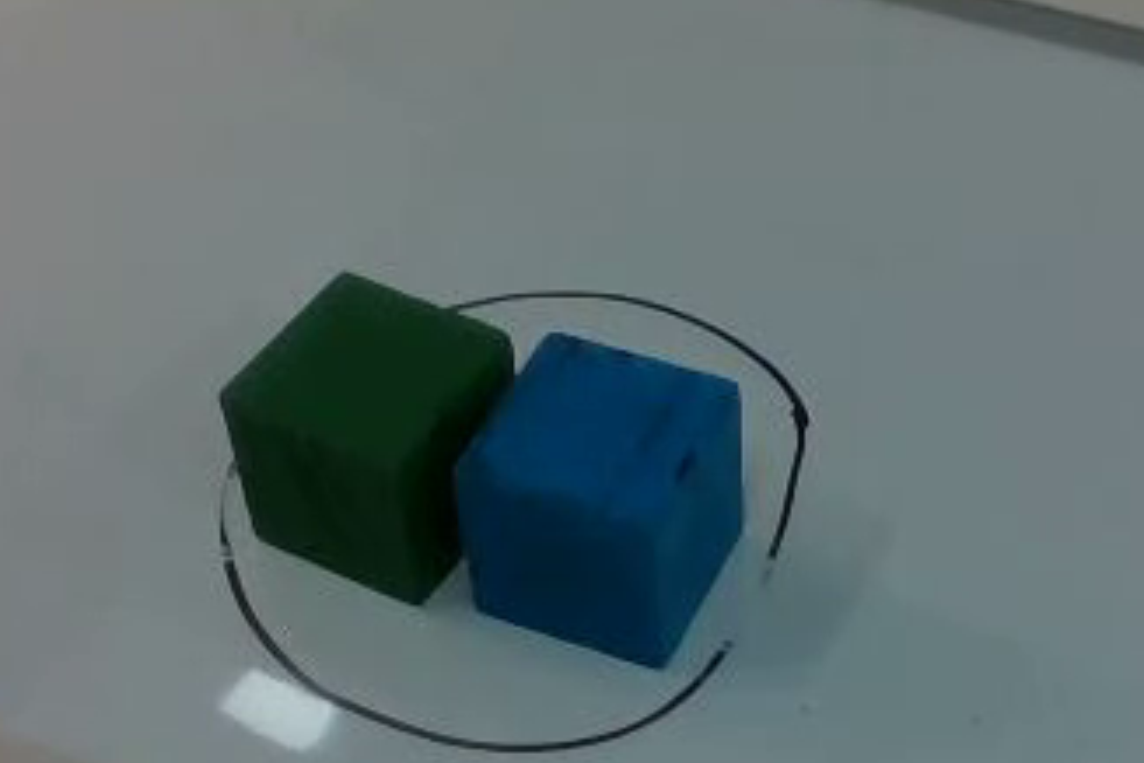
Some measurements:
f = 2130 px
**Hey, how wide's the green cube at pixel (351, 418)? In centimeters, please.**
Approximately 5.5 centimeters

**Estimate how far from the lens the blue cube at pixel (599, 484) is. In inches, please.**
Approximately 18.1 inches

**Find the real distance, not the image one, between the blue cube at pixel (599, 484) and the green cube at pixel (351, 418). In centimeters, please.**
Approximately 6.1 centimeters

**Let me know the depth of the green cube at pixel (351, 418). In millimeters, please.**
Approximately 476 millimeters

